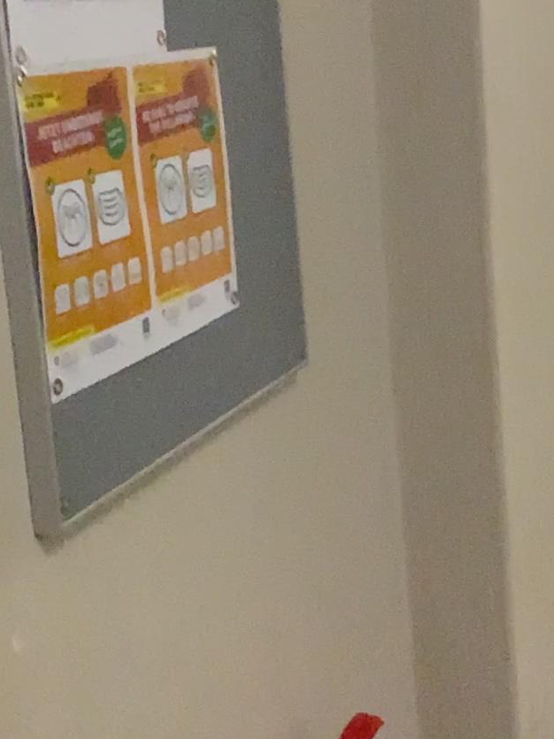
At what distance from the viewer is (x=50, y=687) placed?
0.93 meters

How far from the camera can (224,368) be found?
112 cm

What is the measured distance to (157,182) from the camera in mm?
1011

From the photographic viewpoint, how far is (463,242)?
151 cm

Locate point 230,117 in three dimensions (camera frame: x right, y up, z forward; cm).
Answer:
(-4, 20, 113)

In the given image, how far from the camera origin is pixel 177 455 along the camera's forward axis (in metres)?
1.09

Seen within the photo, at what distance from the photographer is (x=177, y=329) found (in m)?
1.05

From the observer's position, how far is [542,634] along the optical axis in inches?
68.0

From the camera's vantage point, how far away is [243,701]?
4.03ft

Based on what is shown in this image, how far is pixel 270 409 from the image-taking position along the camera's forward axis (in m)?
1.28

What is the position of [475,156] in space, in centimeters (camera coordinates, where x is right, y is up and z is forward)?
(21, 23, 150)
